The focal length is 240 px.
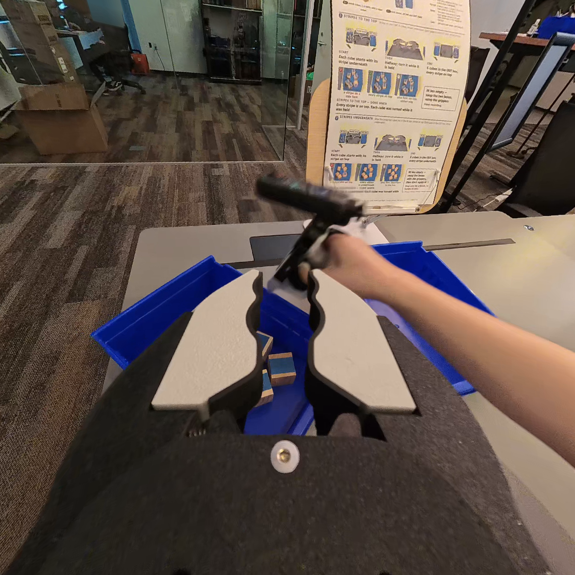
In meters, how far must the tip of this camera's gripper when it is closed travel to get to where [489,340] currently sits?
0.204

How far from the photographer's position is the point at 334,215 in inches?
10.78

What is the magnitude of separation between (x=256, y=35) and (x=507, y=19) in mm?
4247

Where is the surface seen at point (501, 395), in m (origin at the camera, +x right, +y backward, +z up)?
(0.189, -0.213, -0.096)

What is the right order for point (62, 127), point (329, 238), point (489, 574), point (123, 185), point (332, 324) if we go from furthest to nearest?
point (62, 127)
point (123, 185)
point (329, 238)
point (332, 324)
point (489, 574)

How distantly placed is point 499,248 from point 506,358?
721 millimetres

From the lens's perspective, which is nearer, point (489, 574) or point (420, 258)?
point (489, 574)

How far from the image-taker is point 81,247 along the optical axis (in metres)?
1.581

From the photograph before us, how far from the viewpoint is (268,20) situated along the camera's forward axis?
14.113 feet

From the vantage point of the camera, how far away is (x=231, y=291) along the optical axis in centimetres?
10.7

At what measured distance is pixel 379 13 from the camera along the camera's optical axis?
0.411m

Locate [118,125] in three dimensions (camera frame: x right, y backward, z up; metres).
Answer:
(-2.205, -3.152, 2.123)

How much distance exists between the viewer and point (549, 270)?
684 millimetres

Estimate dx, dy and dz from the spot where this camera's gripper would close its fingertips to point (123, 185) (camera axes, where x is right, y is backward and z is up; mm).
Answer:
(-1460, -2002, 899)

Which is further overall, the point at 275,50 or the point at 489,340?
the point at 275,50

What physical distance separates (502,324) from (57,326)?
165.9 cm

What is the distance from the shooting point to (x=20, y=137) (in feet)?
8.536

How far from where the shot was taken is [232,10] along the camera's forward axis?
178.82 inches

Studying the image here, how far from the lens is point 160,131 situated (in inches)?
123.54

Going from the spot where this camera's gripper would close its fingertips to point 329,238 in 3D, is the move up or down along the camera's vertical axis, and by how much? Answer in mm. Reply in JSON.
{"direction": "up", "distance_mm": 53}

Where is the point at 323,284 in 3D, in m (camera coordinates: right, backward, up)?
(0.017, -0.113, 0.001)

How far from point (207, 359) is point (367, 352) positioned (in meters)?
0.051

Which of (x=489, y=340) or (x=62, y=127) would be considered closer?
(x=489, y=340)

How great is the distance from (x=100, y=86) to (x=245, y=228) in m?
5.317

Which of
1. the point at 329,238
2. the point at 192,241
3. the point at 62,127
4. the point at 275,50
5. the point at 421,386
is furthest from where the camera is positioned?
the point at 275,50

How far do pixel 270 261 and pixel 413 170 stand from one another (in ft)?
1.225

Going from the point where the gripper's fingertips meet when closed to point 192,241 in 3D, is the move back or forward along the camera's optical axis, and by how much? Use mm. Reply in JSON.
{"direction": "forward", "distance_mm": 468}
